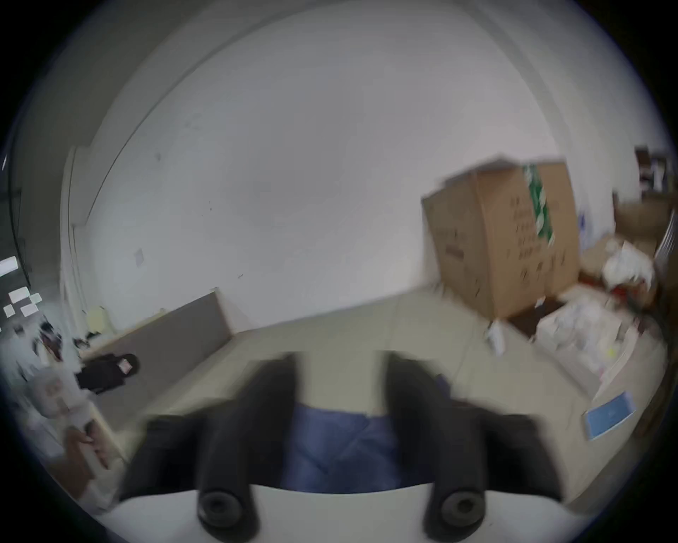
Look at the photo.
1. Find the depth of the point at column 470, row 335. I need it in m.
The camera is 0.566m from the point at column 470, row 335.
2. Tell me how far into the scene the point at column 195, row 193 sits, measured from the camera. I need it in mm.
Approximately 1295mm.
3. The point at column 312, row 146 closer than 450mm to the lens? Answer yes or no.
no
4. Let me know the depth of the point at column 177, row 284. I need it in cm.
About 149.4cm.
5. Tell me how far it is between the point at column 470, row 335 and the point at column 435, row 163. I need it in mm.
Estimated: 959mm.
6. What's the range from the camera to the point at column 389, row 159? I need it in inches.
40.6in, roughly.
